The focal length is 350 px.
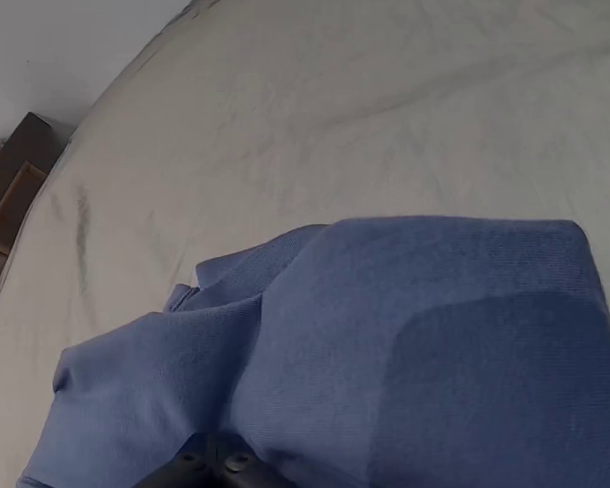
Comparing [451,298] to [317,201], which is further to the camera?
[317,201]

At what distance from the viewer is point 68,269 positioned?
0.31m

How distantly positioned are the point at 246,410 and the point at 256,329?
3.2cm

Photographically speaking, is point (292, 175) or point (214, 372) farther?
point (292, 175)

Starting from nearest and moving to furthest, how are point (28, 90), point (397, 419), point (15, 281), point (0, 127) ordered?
point (397, 419), point (15, 281), point (28, 90), point (0, 127)

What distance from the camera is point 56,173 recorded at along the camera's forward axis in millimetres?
847

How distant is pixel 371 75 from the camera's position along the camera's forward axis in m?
0.19

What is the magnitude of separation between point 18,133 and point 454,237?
5.887 ft

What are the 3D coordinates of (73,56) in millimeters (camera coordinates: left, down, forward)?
(905, -837, 1094)

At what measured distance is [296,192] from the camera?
0.17 meters

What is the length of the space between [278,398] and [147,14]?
1425 millimetres

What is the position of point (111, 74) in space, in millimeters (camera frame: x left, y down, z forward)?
(769, -757, 1203)

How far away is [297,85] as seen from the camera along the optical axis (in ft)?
0.75

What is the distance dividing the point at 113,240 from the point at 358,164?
22.6 centimetres

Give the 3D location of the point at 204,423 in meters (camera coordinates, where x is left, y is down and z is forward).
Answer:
(0.034, 0.065, 0.108)

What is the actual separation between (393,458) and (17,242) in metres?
1.08

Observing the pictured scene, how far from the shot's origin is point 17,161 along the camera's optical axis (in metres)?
1.14

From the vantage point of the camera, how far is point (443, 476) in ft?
0.22

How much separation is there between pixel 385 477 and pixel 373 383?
0.083 ft

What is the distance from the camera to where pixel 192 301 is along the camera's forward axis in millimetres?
156

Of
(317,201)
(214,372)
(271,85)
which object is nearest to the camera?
(214,372)

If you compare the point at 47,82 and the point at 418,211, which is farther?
the point at 47,82

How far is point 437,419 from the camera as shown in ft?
0.24
